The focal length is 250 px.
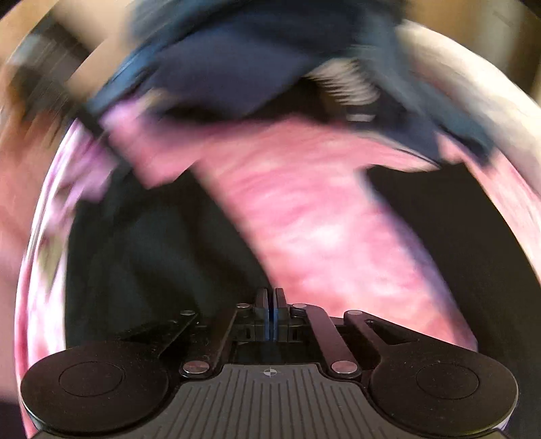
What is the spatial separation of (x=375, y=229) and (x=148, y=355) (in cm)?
20.8

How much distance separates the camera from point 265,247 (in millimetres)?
198

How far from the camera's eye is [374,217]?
221 mm

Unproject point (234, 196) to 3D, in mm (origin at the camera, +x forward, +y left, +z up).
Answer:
(228, 27, 32)

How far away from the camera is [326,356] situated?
6.0 cm

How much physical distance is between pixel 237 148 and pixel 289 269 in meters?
0.154

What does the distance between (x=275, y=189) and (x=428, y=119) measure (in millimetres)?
284

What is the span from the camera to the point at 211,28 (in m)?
0.201

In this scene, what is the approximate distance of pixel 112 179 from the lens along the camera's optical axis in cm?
23.3

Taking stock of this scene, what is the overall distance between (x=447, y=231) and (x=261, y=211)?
184mm

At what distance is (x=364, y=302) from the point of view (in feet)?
0.568

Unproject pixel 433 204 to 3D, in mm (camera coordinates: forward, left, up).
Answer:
(222, -179, 29)

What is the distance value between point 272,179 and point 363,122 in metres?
0.166

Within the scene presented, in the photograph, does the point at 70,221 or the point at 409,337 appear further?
the point at 70,221

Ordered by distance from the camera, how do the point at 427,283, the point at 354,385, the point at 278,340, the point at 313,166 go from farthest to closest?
1. the point at 313,166
2. the point at 427,283
3. the point at 278,340
4. the point at 354,385

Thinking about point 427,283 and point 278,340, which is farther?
point 427,283

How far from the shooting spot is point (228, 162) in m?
0.254

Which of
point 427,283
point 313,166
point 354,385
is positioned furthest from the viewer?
point 313,166

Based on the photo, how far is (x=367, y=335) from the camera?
7.0 cm

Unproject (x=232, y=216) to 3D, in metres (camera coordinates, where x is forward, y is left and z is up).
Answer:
(0.213, 0.027, 0.013)

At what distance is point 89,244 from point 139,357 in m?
0.180

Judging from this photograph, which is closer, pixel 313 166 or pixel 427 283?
pixel 427 283

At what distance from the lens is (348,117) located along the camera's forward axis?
0.294 m
